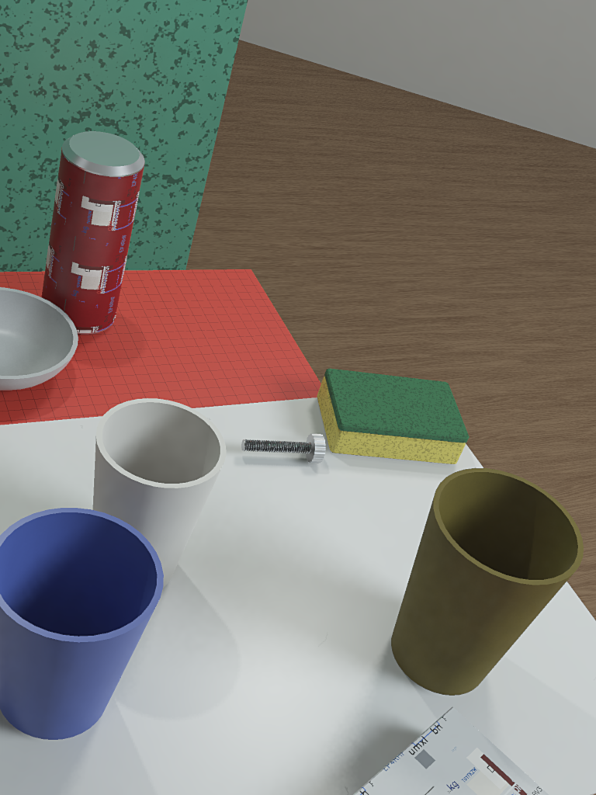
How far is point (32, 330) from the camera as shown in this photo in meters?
0.737

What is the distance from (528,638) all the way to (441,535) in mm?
148

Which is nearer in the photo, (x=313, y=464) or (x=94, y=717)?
(x=94, y=717)

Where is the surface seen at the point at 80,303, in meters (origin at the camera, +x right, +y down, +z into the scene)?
(-0.148, -0.064, 0.739)

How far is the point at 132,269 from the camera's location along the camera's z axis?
1.021 metres

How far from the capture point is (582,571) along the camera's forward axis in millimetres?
1760

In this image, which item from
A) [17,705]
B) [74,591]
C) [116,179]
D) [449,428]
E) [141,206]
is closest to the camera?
[17,705]

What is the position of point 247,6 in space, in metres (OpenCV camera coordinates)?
(-0.142, -1.111, 3.087)

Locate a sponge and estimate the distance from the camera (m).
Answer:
(391,417), 0.734 m

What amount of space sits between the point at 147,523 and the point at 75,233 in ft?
0.792

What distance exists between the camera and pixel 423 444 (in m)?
0.737

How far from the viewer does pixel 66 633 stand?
54.8cm

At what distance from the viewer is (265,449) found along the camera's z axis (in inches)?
27.65

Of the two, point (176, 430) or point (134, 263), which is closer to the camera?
point (176, 430)

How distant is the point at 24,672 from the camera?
0.477 metres

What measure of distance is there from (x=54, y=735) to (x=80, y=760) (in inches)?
0.66

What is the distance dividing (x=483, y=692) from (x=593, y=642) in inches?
3.65

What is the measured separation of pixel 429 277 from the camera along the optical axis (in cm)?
236.8
